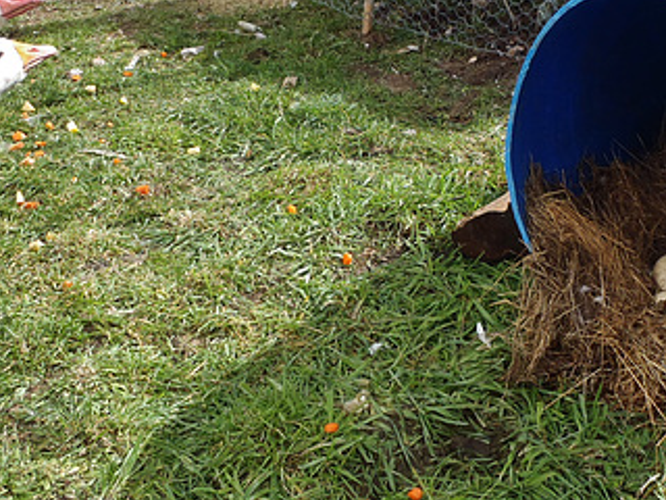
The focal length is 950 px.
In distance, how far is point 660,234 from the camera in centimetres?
346

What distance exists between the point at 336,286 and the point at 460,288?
0.46m

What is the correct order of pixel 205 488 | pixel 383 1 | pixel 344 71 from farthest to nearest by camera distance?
pixel 383 1, pixel 344 71, pixel 205 488

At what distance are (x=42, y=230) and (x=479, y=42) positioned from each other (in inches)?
120

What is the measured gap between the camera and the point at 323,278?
362 cm

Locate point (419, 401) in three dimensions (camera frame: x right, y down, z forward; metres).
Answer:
(0.27, 0.47, 3.02)

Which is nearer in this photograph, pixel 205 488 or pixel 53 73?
pixel 205 488

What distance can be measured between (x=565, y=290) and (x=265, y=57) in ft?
10.3

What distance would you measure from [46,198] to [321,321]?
1.50m

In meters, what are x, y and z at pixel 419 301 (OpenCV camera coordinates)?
(0.31, 0.18, 3.44)

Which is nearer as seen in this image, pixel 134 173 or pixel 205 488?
pixel 205 488

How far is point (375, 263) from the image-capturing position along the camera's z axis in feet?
12.1

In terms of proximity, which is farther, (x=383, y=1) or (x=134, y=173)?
(x=383, y=1)

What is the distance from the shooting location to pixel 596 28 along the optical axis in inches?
134

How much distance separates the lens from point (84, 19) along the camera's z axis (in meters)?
6.48

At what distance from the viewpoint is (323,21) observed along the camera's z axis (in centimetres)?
624

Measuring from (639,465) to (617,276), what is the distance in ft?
2.16

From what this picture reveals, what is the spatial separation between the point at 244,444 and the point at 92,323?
0.87 meters

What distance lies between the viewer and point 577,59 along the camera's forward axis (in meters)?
3.44

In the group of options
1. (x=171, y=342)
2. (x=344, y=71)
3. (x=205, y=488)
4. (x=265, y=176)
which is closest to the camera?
(x=205, y=488)

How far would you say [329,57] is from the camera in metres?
5.62

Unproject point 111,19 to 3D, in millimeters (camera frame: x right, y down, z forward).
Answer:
(-1495, -1557, 6445)

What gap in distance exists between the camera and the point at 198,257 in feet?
12.4
